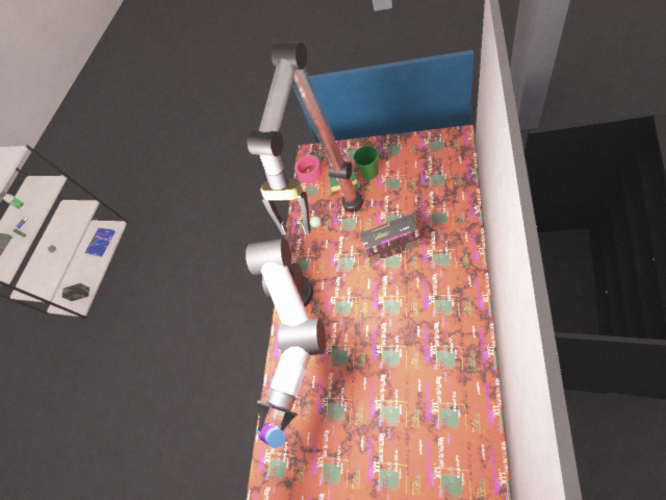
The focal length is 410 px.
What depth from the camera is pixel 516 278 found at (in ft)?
2.71

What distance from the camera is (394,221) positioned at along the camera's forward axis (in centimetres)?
127.3

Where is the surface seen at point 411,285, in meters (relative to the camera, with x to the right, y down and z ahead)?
(0.241, 0.110, 1.268)

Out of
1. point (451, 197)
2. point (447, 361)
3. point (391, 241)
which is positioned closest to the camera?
point (447, 361)

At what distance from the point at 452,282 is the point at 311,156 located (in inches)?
27.48

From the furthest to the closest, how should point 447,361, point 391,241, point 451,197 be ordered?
point 451,197, point 391,241, point 447,361

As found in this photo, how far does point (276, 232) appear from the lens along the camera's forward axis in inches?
96.26

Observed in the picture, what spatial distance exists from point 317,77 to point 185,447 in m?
1.79

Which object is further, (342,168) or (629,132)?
(629,132)

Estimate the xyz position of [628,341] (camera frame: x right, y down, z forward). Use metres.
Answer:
(0.770, 0.238, 1.077)

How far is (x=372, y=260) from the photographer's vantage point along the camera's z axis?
4.338 ft

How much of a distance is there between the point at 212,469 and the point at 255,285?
91.6cm

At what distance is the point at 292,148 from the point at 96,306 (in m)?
1.57

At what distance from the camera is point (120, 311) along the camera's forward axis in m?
2.46

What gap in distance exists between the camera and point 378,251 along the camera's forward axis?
128.2cm

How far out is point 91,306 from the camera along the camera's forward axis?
253.9 centimetres

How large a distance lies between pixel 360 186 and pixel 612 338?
88.1 cm

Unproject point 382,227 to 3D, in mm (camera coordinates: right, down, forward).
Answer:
(153, -69, 1274)

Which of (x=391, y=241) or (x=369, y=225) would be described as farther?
(x=369, y=225)

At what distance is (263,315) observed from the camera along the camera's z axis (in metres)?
2.22

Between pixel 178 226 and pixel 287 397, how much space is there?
195.4cm

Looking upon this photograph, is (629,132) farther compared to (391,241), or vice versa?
(629,132)

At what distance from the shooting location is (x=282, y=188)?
96.6 cm
